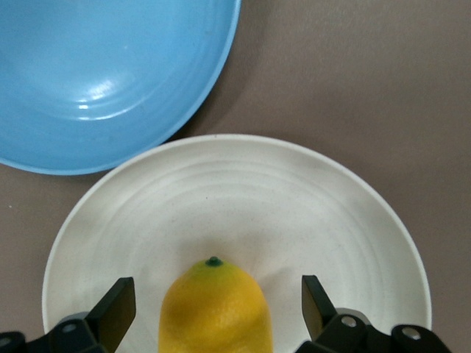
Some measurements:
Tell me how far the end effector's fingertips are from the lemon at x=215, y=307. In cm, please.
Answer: 3.2 cm
